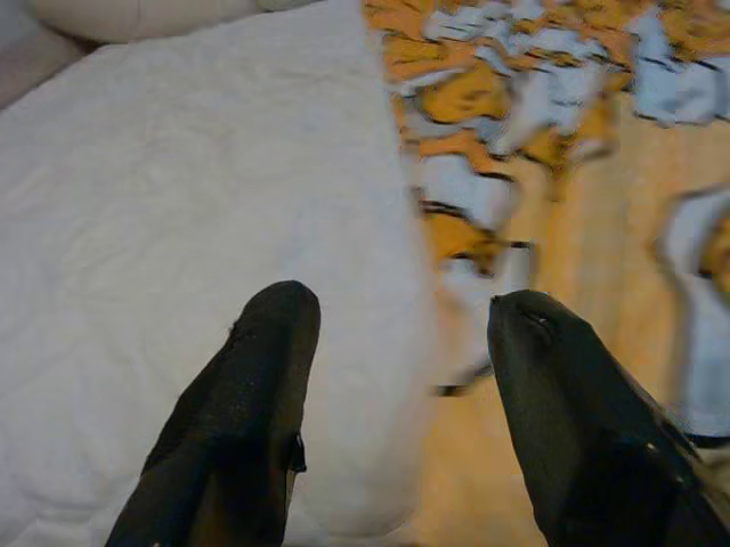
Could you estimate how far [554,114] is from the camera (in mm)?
455

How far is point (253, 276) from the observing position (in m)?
0.387

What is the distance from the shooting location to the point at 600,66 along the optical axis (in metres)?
0.516

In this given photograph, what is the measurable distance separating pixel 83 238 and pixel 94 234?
10mm

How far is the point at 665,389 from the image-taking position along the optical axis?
0.847 ft

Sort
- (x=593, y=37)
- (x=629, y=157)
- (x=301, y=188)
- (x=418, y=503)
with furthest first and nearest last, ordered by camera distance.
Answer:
(x=593, y=37) → (x=301, y=188) → (x=629, y=157) → (x=418, y=503)

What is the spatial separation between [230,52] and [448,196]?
0.656 metres

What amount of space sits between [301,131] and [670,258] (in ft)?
1.377

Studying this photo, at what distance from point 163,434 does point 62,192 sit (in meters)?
0.601

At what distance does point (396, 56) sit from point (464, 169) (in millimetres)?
353

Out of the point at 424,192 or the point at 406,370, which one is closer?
the point at 406,370

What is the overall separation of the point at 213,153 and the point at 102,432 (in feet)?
1.175

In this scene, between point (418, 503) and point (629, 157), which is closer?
point (418, 503)

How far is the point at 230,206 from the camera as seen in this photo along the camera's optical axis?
468mm

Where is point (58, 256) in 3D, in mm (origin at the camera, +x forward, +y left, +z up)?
(448, 302, 18)

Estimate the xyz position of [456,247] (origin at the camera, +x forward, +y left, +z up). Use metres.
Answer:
(0.360, -0.066, 0.021)

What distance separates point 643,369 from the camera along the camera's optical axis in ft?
0.868

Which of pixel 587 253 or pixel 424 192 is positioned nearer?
pixel 587 253

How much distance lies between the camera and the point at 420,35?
741 millimetres

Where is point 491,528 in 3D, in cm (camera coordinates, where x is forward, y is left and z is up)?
(23.8, -6.1, -12.9)

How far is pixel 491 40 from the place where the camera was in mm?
652

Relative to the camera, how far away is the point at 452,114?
0.521m

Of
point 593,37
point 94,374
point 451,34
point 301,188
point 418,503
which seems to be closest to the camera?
point 418,503
